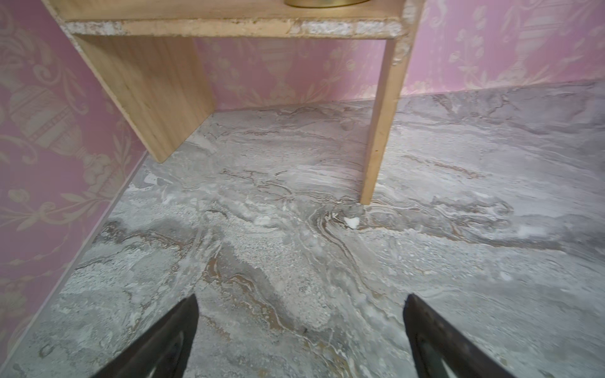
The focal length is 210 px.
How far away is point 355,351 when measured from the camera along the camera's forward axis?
208 mm

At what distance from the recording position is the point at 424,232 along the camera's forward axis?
0.924 feet

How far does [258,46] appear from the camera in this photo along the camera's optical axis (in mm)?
453

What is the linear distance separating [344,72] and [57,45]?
51.4 cm

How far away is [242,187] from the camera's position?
35.5cm

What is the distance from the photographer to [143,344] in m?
0.07

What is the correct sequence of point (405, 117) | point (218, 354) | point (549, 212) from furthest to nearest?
point (405, 117) > point (549, 212) > point (218, 354)

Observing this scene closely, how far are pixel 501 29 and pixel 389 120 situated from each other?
47.1 cm

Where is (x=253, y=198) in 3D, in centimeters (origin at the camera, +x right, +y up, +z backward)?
(-7.3, -1.9, -33.9)

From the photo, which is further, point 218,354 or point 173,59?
point 173,59

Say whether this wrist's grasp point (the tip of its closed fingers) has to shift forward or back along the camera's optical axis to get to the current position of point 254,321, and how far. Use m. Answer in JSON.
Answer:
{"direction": "forward", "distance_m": 0.136}

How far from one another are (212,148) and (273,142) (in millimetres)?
124

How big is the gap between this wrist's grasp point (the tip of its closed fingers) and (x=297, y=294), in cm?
16.4

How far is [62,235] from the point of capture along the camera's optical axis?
1.084 ft

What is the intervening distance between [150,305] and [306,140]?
332 mm

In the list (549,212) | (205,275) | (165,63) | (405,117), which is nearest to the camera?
(205,275)

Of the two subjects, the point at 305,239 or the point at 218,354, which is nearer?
the point at 218,354

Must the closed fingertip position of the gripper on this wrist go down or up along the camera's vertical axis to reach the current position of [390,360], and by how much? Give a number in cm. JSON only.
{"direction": "down", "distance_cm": 10.5}

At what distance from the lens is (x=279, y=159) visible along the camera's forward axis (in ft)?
1.29

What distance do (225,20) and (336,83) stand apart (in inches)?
14.33

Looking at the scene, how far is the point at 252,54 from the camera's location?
463 mm

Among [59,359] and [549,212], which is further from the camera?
[549,212]

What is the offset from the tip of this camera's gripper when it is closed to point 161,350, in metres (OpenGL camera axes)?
(-0.046, -0.002, 0.022)

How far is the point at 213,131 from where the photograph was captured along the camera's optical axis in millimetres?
468

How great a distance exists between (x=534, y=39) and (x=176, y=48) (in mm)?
745

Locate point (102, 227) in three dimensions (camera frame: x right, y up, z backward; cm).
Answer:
(-29.9, -5.9, -32.2)

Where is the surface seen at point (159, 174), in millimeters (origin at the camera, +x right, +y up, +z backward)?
(-257, 19, -390)
